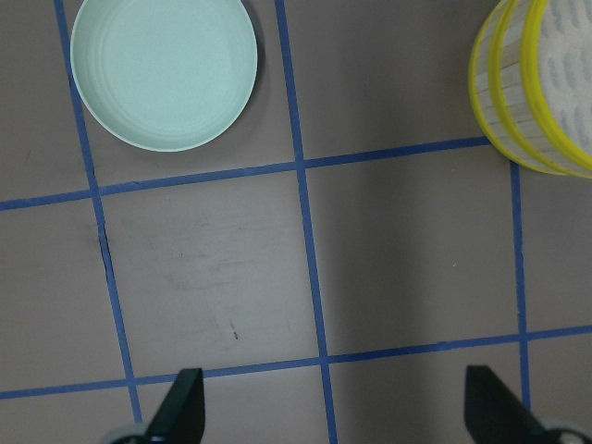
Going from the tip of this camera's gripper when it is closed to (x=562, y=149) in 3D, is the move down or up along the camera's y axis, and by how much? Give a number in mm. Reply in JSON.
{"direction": "up", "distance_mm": 120}

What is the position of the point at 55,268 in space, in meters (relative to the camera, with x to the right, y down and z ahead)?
(-0.289, 0.054, 0.511)

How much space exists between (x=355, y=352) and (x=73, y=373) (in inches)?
13.74

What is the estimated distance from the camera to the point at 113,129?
1.529 feet

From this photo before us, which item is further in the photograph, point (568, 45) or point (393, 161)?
point (393, 161)

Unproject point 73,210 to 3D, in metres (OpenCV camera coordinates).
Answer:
(-0.263, -0.016, 0.501)

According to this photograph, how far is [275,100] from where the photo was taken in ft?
1.568

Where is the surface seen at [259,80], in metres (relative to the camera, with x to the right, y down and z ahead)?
(-0.043, -0.159, 0.475)

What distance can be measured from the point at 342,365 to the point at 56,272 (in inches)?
14.22

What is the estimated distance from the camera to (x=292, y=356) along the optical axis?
0.522 metres

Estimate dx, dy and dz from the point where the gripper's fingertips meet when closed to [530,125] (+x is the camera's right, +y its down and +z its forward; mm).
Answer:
(190, -143, 213)

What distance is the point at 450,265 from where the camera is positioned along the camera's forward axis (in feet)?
1.645

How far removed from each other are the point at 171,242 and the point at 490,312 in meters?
0.386

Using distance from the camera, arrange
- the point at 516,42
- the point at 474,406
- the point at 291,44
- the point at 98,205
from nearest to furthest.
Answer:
the point at 474,406 < the point at 516,42 < the point at 291,44 < the point at 98,205

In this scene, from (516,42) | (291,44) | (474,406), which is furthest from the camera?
(291,44)

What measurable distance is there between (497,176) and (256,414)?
15.92 inches

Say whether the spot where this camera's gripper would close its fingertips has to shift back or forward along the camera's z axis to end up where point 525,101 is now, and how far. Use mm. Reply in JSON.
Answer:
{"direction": "forward", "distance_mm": 202}

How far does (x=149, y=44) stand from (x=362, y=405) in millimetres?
488

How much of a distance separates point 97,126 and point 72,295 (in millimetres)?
204

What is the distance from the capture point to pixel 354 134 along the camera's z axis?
0.482 meters

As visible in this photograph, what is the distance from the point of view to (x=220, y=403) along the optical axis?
0.532 meters

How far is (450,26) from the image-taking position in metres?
0.463

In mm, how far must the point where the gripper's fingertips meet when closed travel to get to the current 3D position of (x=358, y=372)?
388

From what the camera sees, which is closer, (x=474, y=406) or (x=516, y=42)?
(x=474, y=406)

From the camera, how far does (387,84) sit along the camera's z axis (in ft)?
1.553

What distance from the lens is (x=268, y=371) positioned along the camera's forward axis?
52.5 centimetres
